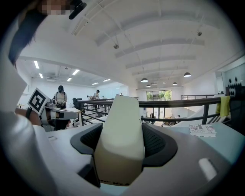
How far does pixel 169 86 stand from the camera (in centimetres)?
460.2

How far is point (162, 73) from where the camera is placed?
4313mm

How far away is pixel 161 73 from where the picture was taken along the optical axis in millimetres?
4248

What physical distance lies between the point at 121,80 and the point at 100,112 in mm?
3256

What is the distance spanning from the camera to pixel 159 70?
3.909 m

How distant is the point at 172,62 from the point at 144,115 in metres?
5.765

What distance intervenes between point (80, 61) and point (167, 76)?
6.169m

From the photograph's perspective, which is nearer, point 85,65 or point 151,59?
point 85,65

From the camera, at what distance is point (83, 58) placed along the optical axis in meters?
1.625

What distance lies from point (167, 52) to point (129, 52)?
2180mm

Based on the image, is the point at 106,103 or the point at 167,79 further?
the point at 167,79

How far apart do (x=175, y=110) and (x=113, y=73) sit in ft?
21.249

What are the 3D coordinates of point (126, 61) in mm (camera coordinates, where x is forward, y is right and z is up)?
(3535, 223, 2319)

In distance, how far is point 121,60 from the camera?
3445 mm

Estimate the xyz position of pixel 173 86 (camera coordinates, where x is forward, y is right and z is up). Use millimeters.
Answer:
(4411, 4809, 827)

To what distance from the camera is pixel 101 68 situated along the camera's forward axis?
2.444 m

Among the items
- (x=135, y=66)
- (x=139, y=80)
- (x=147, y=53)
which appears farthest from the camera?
(x=139, y=80)

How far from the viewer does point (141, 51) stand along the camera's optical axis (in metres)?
2.611

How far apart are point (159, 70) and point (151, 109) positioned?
4.255 m

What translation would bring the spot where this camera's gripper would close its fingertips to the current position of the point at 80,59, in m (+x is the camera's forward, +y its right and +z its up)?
(1.447, -1.495, 1.304)

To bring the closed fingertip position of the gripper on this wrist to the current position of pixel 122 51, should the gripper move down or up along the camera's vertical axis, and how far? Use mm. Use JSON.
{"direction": "up", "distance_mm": 2439}

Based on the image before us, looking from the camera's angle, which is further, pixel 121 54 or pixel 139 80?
pixel 139 80

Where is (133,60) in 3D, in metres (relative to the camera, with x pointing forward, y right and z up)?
(3.440, 0.677, 2.334)

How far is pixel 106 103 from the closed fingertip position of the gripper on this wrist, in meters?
0.922

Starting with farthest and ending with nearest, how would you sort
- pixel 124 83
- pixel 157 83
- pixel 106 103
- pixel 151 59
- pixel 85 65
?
pixel 157 83 → pixel 124 83 → pixel 151 59 → pixel 85 65 → pixel 106 103

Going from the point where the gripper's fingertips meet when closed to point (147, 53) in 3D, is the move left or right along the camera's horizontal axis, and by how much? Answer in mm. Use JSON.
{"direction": "right", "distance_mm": 1393}

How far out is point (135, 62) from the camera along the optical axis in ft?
12.141
